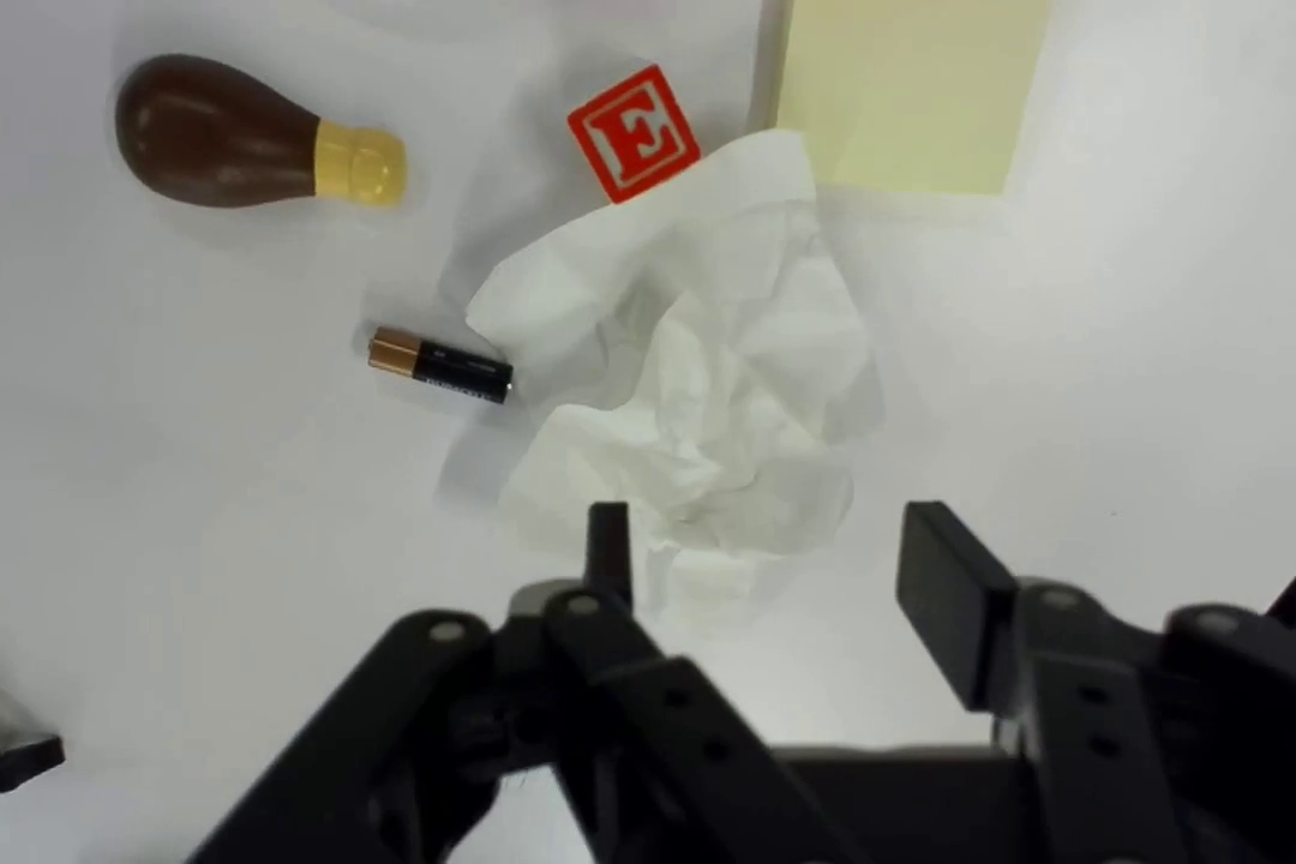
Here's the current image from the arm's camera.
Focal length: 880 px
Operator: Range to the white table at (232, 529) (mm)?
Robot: 332 mm.
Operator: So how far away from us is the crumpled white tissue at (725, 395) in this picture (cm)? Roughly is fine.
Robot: 31 cm.
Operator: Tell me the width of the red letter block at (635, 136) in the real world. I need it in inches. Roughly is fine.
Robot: 1 in.
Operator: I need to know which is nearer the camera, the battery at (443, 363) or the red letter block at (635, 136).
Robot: The red letter block.
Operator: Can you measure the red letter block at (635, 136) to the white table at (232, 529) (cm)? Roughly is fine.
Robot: 21 cm.
